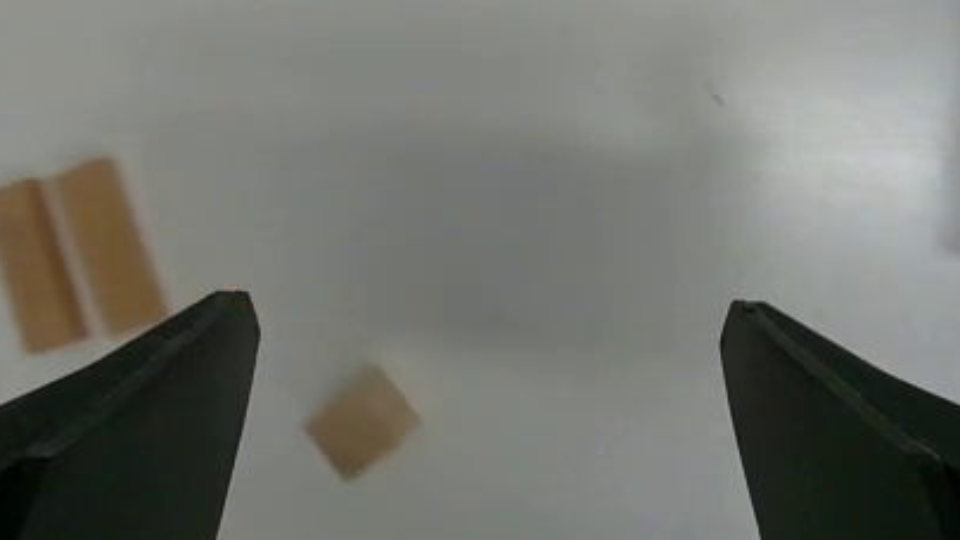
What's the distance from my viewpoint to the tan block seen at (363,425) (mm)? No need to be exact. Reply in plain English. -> The camera is separated from the tan block seen at (363,425) by 370 mm.
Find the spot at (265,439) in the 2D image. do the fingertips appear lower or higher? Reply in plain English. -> The fingertips are higher in the 2D image.
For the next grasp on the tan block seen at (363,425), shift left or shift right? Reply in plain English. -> Measured against the claw, the tan block seen at (363,425) lies left.
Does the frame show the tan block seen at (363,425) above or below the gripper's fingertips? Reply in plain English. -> In the frame, the tan block seen at (363,425) is below the gripper's fingertips.
